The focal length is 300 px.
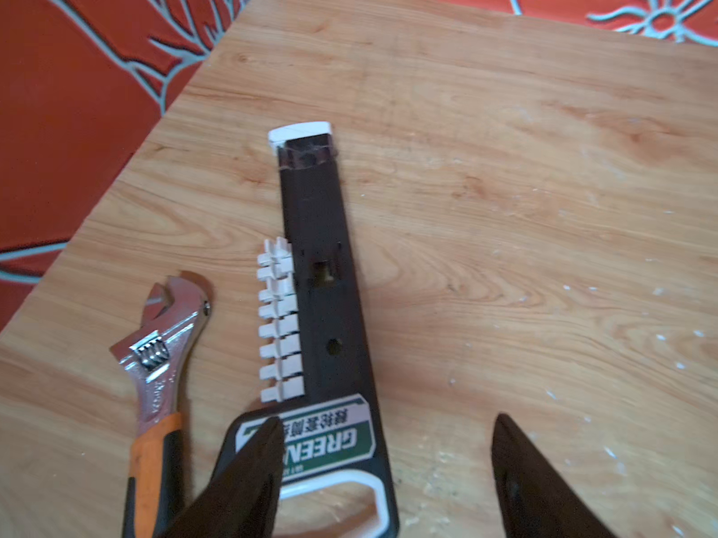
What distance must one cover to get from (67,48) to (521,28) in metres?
0.423

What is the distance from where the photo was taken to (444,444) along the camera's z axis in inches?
6.61

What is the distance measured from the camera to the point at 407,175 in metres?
0.242

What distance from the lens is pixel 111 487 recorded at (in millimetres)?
178

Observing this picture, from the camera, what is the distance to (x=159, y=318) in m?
0.198

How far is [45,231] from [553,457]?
0.392 meters

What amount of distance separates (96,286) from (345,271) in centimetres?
17.3

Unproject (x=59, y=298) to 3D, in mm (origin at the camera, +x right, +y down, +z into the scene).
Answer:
(-200, 18, 225)

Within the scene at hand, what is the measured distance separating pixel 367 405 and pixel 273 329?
0.071 m

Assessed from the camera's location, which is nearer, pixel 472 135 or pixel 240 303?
pixel 240 303

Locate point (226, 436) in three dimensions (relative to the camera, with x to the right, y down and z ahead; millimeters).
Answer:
(-69, 84, 172)

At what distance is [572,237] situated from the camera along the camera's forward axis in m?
0.208

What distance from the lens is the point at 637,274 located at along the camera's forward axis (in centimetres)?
19.4

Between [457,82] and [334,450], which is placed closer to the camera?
[334,450]

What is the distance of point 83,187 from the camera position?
0.285 meters

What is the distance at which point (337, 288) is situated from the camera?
19.6 cm

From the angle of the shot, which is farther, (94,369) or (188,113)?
(188,113)
